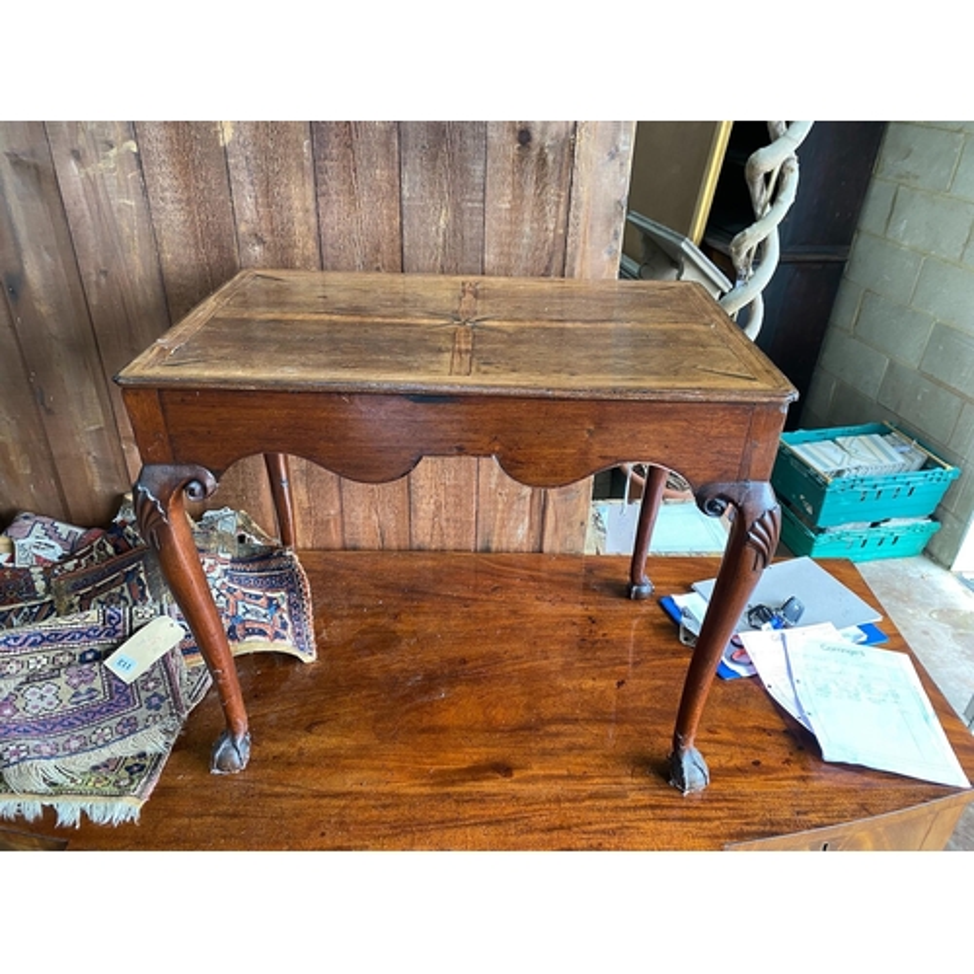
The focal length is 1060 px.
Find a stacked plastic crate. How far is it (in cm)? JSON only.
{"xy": [858, 491], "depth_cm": 248.7}
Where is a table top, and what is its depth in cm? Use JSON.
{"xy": [462, 341], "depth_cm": 142.4}
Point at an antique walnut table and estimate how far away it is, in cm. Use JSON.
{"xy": [456, 400], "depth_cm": 132.2}
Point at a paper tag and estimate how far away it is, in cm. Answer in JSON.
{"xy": [145, 647], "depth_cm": 169.4}
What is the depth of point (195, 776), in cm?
156.8
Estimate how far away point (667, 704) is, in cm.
170.5
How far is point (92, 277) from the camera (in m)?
1.76
